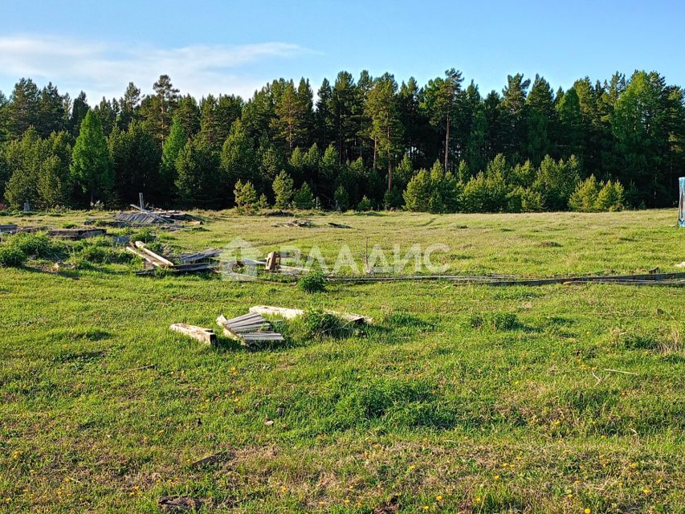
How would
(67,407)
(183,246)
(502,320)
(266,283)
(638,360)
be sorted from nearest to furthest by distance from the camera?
(67,407) < (638,360) < (502,320) < (266,283) < (183,246)

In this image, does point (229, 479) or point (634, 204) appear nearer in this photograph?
point (229, 479)

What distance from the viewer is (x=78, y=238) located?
23220mm

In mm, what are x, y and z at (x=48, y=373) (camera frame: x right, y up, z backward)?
(-3937, -1565, -7554)

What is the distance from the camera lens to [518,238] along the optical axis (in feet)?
78.3

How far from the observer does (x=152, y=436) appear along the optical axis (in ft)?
19.1

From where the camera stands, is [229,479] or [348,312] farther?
[348,312]

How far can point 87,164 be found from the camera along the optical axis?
48.5 m

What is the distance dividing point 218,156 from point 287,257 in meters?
36.5

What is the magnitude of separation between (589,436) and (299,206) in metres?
43.0

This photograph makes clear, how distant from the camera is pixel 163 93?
6721cm

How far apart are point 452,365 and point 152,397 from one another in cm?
396

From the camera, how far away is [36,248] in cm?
1690

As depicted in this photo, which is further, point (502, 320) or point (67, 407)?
point (502, 320)

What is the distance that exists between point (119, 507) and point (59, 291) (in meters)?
9.51

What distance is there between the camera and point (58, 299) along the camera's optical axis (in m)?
12.1

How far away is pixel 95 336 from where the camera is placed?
9298 millimetres

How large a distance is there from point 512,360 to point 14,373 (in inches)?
268

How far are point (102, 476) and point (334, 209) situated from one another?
4572 centimetres

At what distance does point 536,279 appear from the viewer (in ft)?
46.4

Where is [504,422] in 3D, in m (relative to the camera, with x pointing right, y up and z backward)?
(1.76, -1.79, -6.24)

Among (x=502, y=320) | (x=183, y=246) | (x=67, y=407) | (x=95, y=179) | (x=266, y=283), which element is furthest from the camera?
(x=95, y=179)

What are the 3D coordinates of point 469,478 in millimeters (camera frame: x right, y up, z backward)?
(1098, -1917, -4973)
